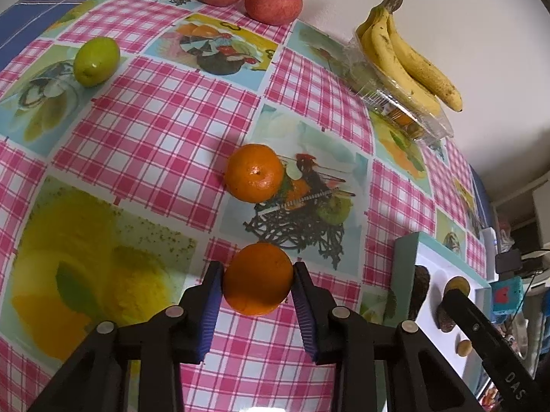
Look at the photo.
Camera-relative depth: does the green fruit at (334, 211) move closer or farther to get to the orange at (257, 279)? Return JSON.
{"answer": "closer"}
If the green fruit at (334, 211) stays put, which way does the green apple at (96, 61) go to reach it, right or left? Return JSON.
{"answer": "right"}
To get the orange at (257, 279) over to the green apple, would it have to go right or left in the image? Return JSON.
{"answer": "left"}
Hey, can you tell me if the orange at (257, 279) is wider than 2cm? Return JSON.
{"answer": true}
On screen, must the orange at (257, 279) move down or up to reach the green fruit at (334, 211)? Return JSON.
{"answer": "up"}
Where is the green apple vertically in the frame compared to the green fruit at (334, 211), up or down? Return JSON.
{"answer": "up"}
